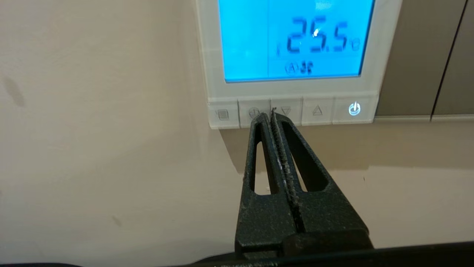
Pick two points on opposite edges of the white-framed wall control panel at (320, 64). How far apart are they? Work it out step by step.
Real size ≈ 8.0 cm
Edges: (204, 64), (386, 64)
Size in the image = 386 − 204 = 182 px
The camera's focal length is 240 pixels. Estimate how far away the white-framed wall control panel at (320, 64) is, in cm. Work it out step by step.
Distance from the camera = focal length × real size / size in the image = 240 × 8.0 / 182 = 10.5 cm
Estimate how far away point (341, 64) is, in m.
0.105
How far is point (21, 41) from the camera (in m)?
0.115
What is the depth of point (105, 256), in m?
0.201
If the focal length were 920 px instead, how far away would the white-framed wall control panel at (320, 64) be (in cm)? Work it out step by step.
Distance from the camera = focal length × real size / size in the image = 920 × 8.0 / 182 = 40.4 cm
